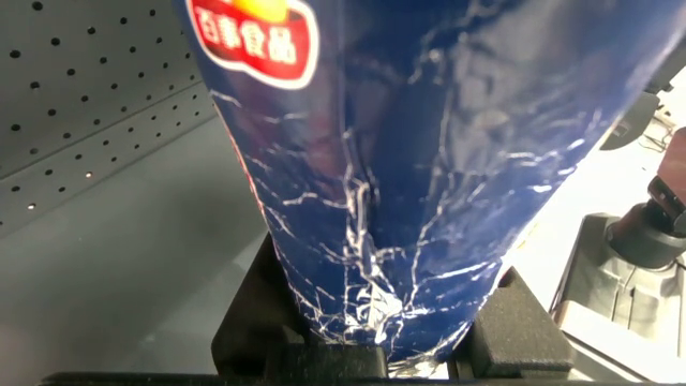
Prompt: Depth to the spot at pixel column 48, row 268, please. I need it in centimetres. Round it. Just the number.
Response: 29

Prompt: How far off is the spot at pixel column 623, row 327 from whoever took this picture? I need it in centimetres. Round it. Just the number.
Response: 43

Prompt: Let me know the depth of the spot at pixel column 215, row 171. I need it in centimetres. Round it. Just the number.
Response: 39

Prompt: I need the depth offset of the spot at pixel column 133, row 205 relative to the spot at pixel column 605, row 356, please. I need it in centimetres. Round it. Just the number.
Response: -5

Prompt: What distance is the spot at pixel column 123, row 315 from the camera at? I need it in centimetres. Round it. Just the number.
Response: 28

